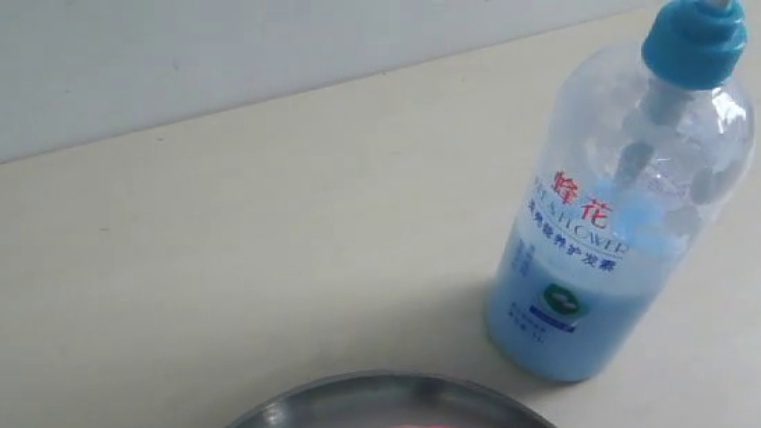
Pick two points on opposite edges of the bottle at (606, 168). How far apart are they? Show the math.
Actual size ≈ 7.9 cm
Edges: (549, 130), (698, 229)
Size in pixels = √((698 − 549)² + (229 − 130)²) = 179 px
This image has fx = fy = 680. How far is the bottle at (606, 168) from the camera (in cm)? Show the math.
Depth = focal length × actual size ÷ size in pixels = 680 × 7.9 ÷ 179 = 30.0 cm
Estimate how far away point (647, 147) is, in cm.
27.6
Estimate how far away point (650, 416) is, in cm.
40.6
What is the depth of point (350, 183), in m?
0.483
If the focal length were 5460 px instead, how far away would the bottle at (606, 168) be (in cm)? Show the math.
Depth = focal length × actual size ÷ size in pixels = 5460 × 7.9 ÷ 179 = 241.0 cm
